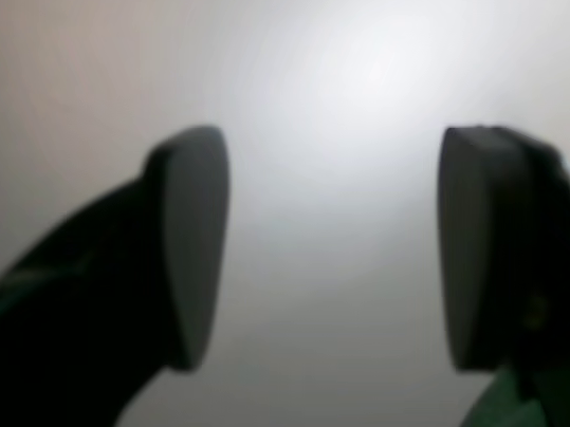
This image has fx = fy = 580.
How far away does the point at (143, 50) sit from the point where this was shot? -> 271 mm
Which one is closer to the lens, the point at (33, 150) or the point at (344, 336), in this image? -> The point at (33, 150)
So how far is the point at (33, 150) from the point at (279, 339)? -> 126 mm
